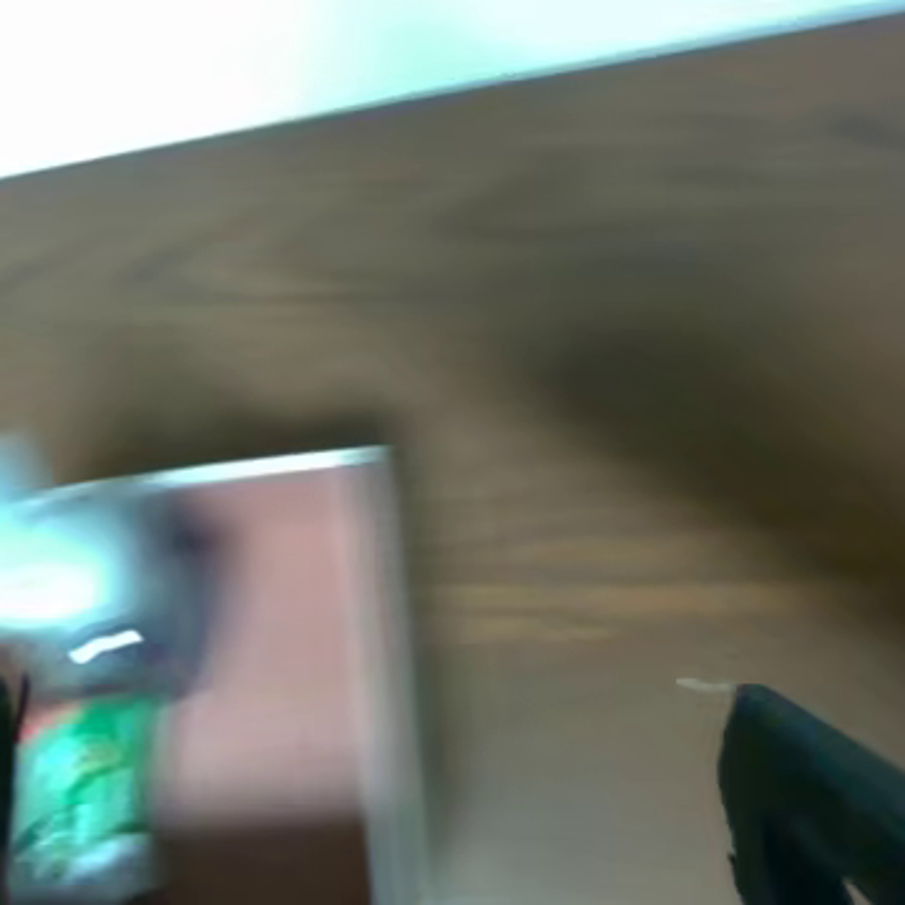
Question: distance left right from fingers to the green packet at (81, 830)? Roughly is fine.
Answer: The lateral shift required before the jaws line up with the green packet at (81, 830) is 13 centimetres to the left.

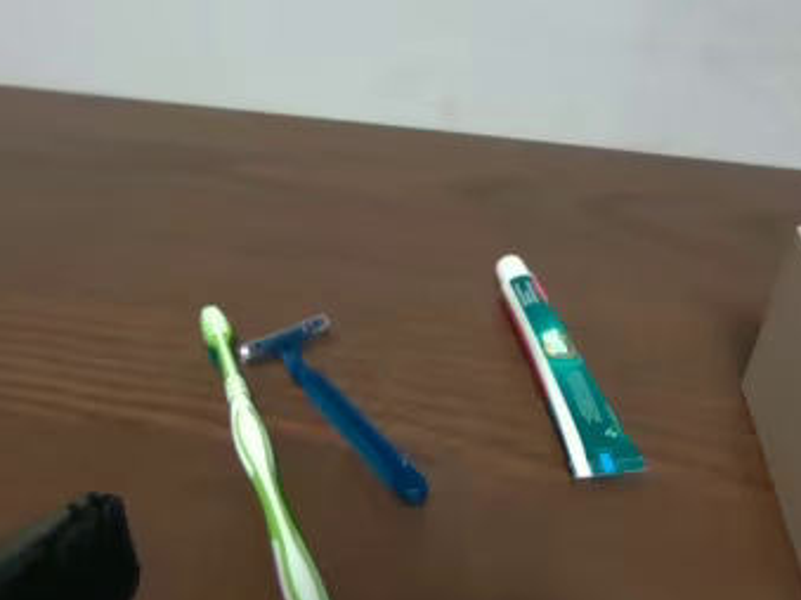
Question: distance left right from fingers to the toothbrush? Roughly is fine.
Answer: The lateral shift required before the jaws line up with the toothbrush is 6 centimetres to the left.

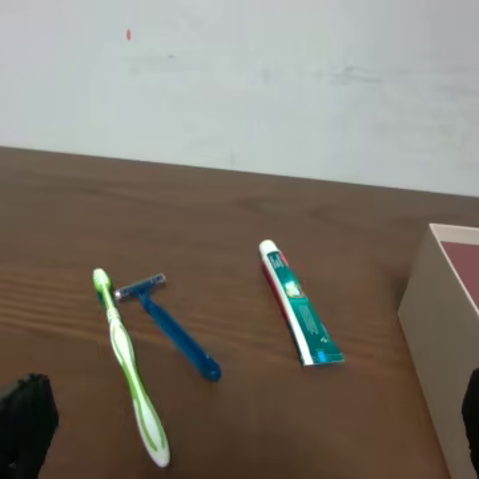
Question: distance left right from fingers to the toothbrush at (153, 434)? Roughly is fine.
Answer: The lateral shift required before the jaws line up with the toothbrush at (153, 434) is 6 centimetres to the left.

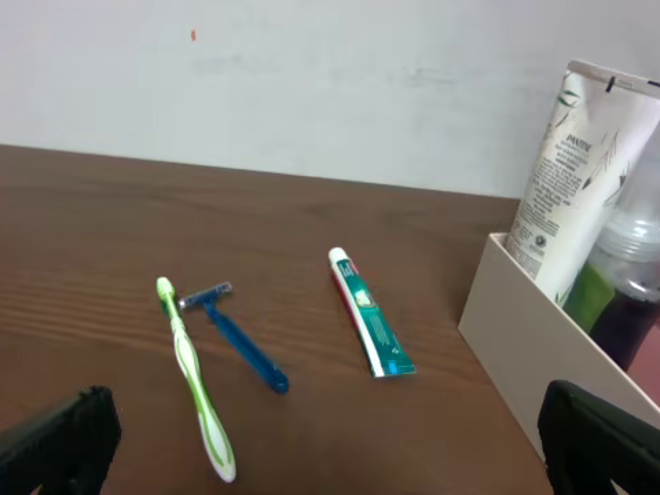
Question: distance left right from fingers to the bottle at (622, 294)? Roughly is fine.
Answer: The lateral shift required before the jaws line up with the bottle at (622, 294) is 19 centimetres to the right.

